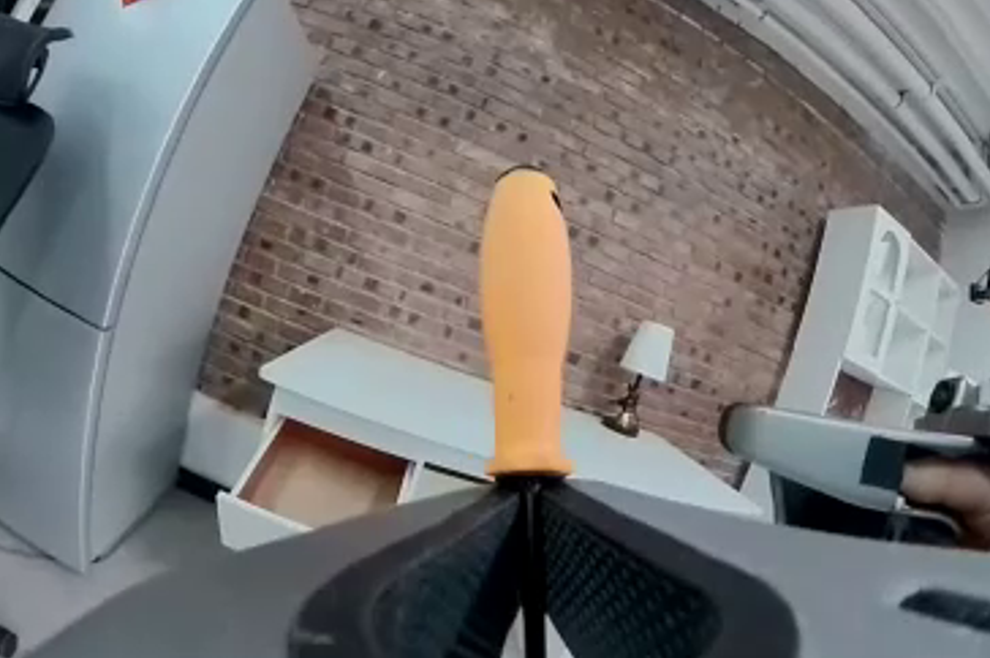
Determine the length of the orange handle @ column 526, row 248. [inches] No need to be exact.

It measures roughly 3 in.

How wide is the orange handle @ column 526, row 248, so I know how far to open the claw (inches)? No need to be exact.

Roughly 1 in.

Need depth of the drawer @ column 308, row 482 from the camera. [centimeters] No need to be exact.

The depth is 78 cm.

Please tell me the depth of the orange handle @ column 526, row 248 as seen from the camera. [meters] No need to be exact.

0.11 m or so.

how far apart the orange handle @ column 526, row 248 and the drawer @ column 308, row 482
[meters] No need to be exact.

Close to 0.92 m.

